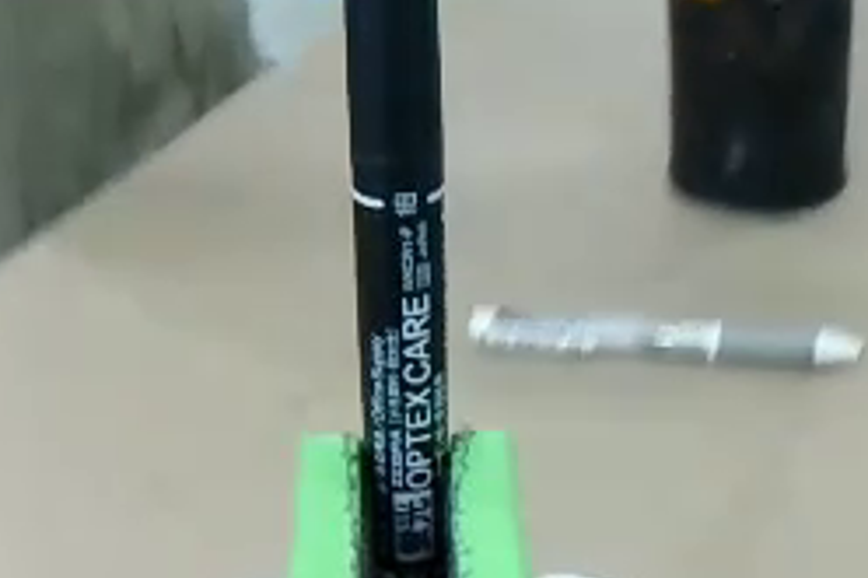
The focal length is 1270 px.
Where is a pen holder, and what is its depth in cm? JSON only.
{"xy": [757, 54], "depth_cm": 47.7}
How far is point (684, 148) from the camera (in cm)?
51.7
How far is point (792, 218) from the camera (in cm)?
49.5
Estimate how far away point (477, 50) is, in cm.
66.3
